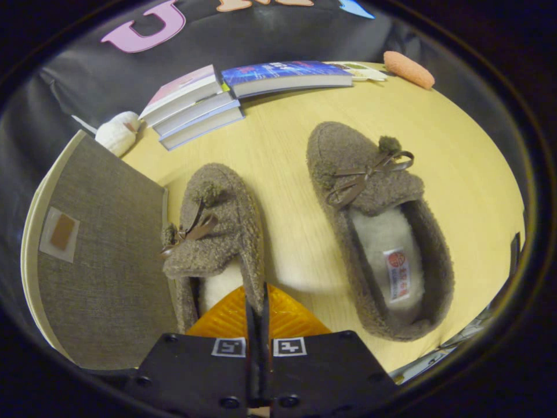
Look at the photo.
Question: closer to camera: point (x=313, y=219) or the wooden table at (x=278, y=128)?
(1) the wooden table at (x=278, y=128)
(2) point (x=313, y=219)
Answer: (2)

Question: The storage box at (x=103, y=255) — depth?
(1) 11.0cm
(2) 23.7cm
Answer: (1)

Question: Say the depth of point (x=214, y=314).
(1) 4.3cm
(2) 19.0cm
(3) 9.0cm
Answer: (3)

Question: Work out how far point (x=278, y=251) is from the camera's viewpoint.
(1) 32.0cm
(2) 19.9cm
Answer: (2)

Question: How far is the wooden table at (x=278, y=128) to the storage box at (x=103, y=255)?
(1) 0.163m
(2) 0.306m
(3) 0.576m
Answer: (2)

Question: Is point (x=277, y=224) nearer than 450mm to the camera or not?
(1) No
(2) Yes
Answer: (2)

